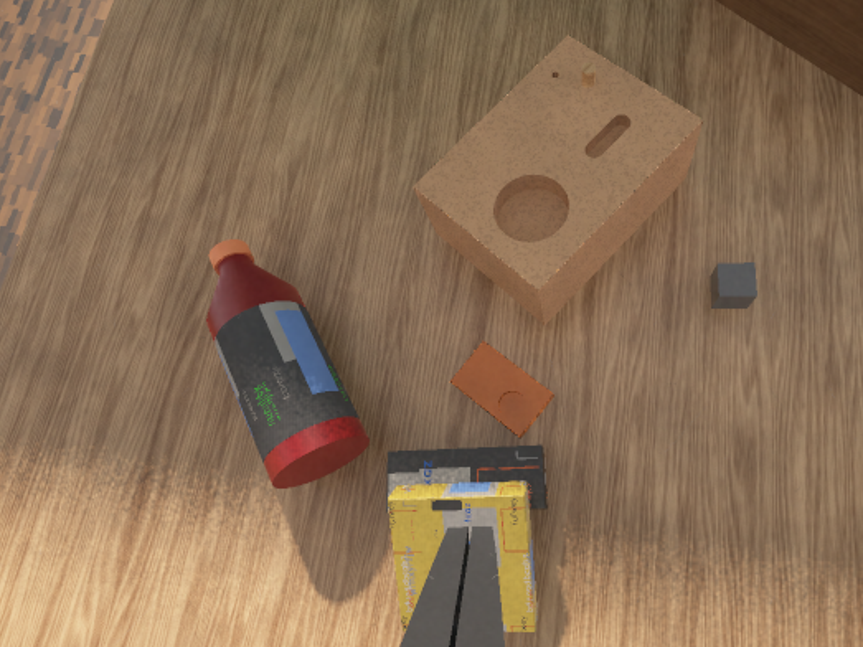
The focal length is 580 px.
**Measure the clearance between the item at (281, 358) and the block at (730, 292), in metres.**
0.258 m.

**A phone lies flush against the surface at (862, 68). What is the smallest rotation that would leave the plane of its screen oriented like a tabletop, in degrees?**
90 degrees.

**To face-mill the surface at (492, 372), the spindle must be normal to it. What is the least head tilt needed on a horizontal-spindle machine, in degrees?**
90 degrees.

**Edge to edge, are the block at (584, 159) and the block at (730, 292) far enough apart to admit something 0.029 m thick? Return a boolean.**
True

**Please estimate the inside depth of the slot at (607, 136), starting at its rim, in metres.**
0.011 m.

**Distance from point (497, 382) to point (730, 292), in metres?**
0.170 m.

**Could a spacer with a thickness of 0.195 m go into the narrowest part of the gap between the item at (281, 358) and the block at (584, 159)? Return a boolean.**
False

